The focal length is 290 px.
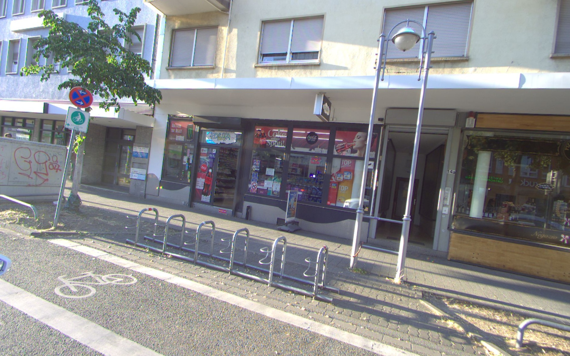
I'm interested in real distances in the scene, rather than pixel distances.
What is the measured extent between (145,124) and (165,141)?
0.93 meters

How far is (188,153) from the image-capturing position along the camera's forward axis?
10872mm

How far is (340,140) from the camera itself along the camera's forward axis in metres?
8.66

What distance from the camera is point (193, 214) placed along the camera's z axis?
31.3 ft

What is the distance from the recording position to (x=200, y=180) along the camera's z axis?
10668 mm

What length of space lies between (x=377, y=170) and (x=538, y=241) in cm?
392

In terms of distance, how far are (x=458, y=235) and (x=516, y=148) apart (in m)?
2.39

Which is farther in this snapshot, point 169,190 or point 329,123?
point 169,190

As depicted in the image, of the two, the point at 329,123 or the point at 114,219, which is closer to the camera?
the point at 114,219

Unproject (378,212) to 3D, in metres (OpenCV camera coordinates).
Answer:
(2.58, 0.72, 8.18)

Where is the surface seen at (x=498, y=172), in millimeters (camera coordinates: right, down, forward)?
(11241, -682, 15497)

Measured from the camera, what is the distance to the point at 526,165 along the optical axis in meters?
7.43

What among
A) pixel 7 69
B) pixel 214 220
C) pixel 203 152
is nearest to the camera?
pixel 214 220

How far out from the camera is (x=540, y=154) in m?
6.77

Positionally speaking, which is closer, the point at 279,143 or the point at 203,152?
the point at 279,143

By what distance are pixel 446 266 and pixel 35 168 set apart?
11126 mm

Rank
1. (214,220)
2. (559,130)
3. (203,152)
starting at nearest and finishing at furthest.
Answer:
(559,130)
(214,220)
(203,152)

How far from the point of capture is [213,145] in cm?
1040

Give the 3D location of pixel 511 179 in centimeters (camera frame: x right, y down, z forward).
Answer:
(1171, -34, 1522)

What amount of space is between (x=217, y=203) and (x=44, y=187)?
17.8 ft

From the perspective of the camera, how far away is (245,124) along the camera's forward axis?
9.83 metres

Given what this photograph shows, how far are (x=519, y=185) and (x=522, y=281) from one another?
11.2 m

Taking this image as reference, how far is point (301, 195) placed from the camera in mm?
9164
